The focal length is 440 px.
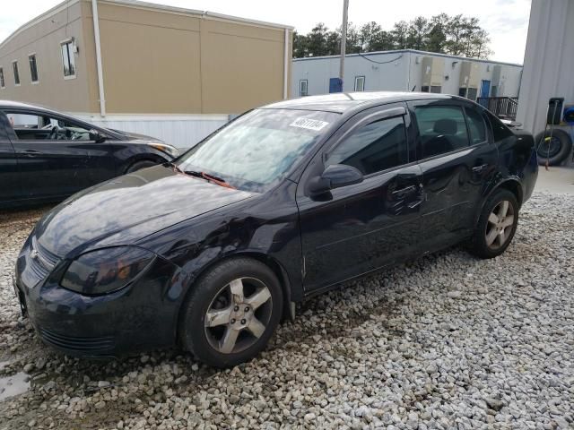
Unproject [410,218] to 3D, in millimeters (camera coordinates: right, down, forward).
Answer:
(960, 24, 3439)

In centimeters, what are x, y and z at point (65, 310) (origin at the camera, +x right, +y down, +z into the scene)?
(-116, 50, 230)

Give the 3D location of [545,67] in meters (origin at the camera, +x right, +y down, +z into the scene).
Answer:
(6.13, -3.49, 10.46)

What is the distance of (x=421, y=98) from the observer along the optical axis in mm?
3748

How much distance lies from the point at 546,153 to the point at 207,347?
10.5 meters

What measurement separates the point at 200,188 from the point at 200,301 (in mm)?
820

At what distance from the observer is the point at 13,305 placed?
134 inches

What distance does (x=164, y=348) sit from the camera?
2666 mm

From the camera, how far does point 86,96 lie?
12336 mm

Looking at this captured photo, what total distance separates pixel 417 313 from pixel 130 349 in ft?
6.93

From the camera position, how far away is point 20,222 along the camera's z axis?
559 cm

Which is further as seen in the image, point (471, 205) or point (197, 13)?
point (197, 13)

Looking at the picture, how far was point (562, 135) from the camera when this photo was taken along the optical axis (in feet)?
33.7

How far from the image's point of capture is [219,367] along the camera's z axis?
8.70 ft

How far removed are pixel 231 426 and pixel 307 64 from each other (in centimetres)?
2698

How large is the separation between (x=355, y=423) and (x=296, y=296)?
90 centimetres

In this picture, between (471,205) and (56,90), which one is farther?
(56,90)

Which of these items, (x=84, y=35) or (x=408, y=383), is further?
(x=84, y=35)

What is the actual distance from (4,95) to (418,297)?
81.9ft

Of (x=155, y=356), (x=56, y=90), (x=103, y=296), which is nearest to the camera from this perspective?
(x=103, y=296)

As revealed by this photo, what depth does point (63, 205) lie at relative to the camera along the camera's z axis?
3.14m

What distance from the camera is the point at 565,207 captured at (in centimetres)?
649

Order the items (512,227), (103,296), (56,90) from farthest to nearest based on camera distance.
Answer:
(56,90)
(512,227)
(103,296)
